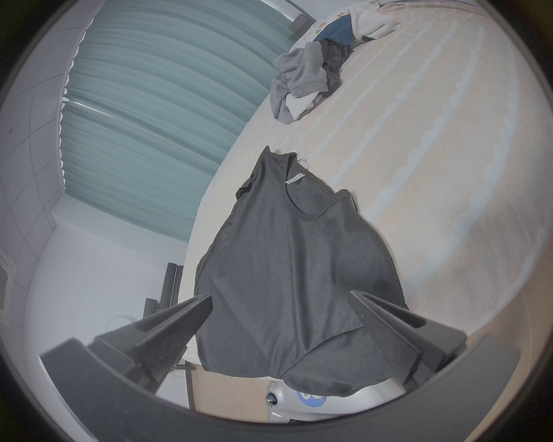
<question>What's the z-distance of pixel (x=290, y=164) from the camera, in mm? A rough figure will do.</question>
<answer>293 mm.</answer>
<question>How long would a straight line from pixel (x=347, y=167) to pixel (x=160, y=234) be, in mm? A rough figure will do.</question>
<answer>3021 mm.</answer>
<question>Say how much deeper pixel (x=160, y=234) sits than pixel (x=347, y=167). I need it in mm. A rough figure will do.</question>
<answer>2086 mm.</answer>
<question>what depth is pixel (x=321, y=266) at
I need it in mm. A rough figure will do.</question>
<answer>162 mm.</answer>
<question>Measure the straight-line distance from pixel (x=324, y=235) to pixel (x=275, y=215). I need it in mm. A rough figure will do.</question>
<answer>121 mm.</answer>
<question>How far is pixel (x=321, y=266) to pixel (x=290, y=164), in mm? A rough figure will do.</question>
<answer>214 mm.</answer>
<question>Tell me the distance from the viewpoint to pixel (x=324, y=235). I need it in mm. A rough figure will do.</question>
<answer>171 mm.</answer>
